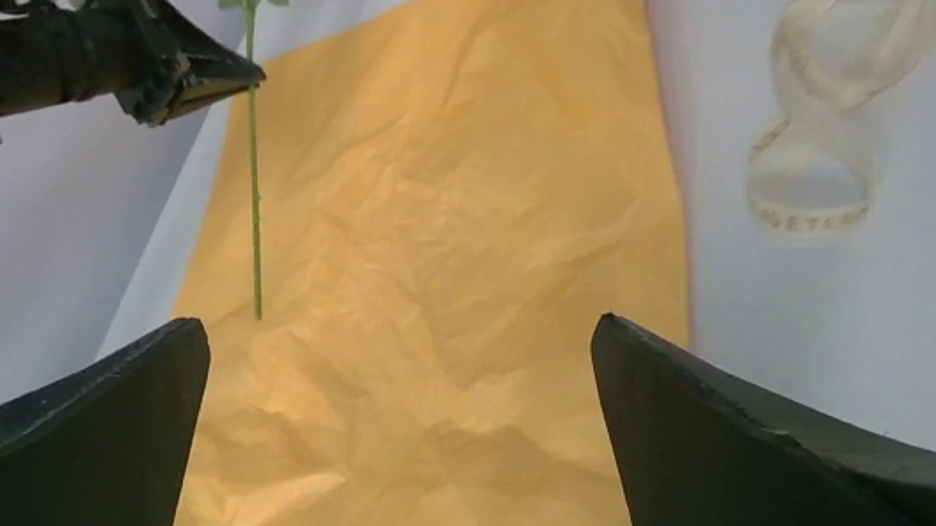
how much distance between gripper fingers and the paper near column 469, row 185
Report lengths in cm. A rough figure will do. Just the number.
43
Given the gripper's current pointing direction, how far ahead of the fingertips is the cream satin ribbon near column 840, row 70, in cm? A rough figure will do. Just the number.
28
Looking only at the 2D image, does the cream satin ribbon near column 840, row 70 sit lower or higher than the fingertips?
higher
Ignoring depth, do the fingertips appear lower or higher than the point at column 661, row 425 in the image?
higher
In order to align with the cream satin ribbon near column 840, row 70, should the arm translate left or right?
right
